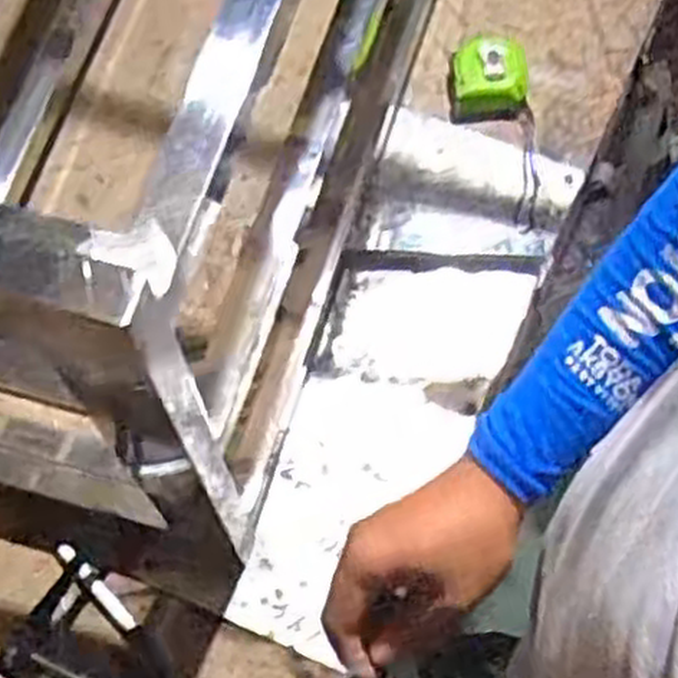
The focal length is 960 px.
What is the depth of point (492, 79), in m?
0.81
